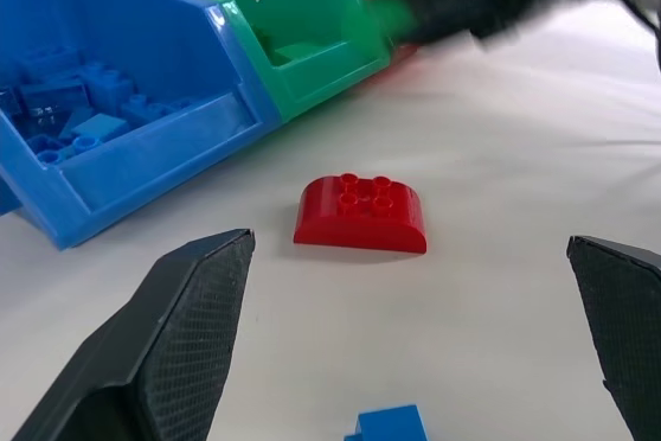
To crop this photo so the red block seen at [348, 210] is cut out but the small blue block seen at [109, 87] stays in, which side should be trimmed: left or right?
Right
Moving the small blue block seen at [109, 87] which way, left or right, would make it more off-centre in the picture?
Left
